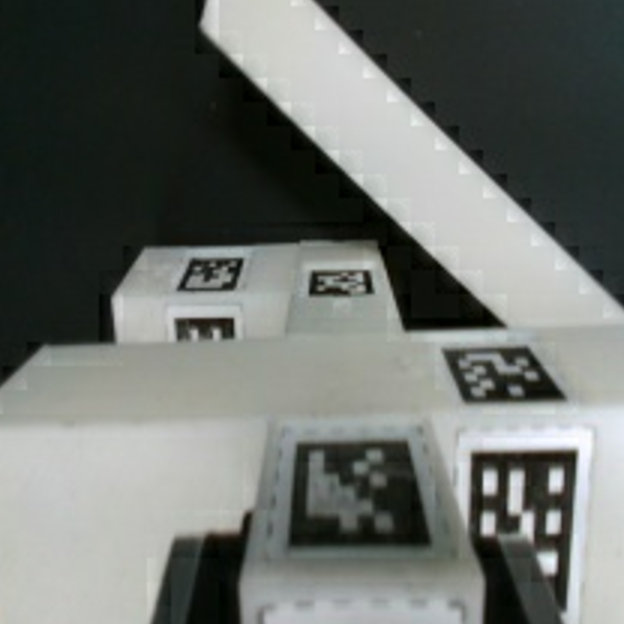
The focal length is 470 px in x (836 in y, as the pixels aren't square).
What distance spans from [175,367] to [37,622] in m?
0.040

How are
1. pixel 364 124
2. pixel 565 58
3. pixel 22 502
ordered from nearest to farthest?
pixel 22 502 < pixel 364 124 < pixel 565 58

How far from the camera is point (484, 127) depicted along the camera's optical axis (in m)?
0.175

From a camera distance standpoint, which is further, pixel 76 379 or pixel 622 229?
pixel 622 229

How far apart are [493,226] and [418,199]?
24 mm

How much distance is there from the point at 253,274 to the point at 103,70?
0.247ft

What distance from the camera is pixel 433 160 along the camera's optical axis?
0.485 ft

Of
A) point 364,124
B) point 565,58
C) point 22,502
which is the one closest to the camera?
point 22,502

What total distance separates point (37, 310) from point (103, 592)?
0.125m

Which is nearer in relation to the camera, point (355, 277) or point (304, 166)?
point (355, 277)

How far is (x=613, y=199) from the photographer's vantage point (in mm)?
175

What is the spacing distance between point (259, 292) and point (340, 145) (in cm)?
3.7

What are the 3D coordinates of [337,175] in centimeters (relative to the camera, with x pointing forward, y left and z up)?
(18.1, -1.0, 2.9)

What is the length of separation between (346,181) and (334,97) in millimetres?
36

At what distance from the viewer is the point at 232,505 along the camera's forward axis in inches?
3.68

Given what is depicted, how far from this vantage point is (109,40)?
17.8 cm

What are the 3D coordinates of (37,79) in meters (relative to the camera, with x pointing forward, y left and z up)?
(0.182, 0.104, 0.050)

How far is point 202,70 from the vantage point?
0.584ft

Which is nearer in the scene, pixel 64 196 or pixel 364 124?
pixel 364 124

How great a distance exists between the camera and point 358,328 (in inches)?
4.98

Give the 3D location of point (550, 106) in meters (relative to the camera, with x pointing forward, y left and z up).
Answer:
(0.173, -0.087, 0.042)

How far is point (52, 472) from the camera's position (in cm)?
9.3

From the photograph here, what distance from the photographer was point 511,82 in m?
0.173
